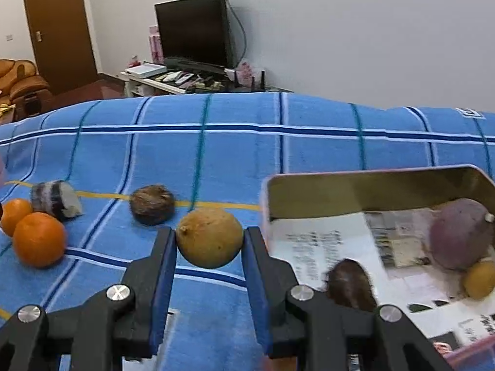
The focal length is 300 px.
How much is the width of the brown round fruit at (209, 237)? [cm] approx. 2.6 cm
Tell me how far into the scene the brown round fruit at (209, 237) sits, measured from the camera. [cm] approx. 11.0 cm
